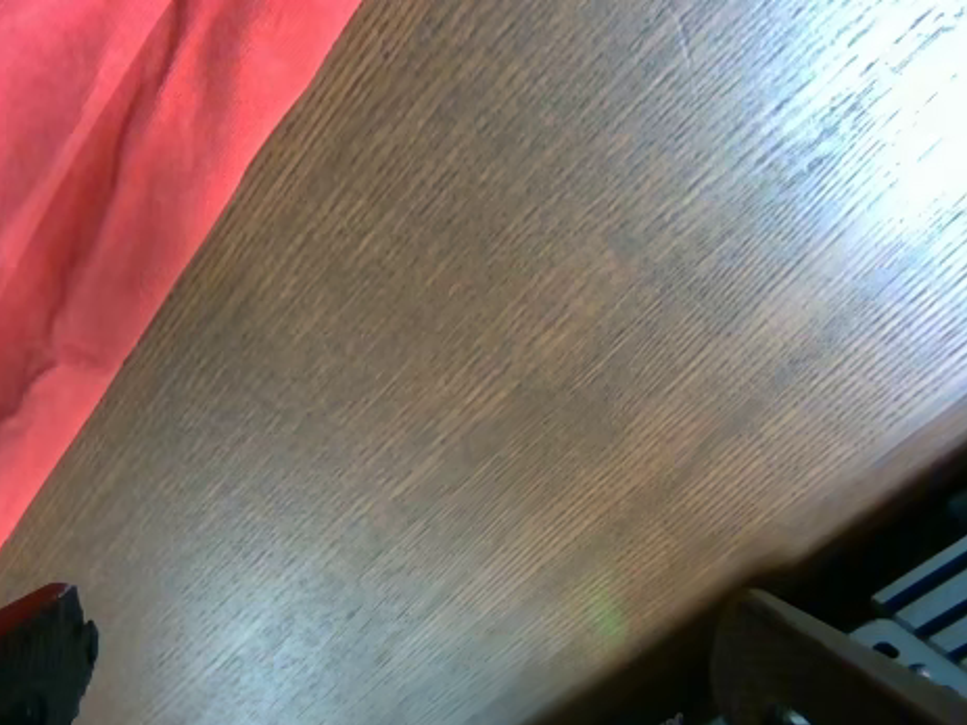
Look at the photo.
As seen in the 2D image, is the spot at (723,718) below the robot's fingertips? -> yes
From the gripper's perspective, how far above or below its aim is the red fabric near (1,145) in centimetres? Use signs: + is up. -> +5.5
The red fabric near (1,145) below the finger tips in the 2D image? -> no
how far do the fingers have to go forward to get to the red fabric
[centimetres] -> 8.8
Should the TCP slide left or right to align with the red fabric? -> left
